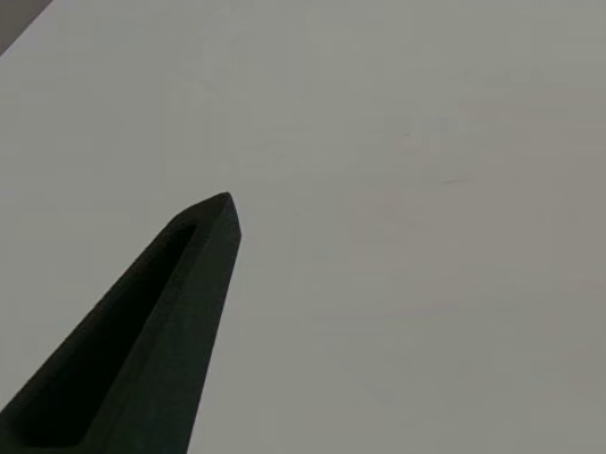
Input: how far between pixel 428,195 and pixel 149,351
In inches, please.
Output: 10.1 inches
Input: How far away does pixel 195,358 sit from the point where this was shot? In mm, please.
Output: 104 millimeters
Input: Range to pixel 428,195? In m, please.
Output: 0.335 meters
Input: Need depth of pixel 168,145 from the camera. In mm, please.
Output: 411 millimeters
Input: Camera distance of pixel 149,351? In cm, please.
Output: 9.1 centimeters
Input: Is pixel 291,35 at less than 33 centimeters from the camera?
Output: nope
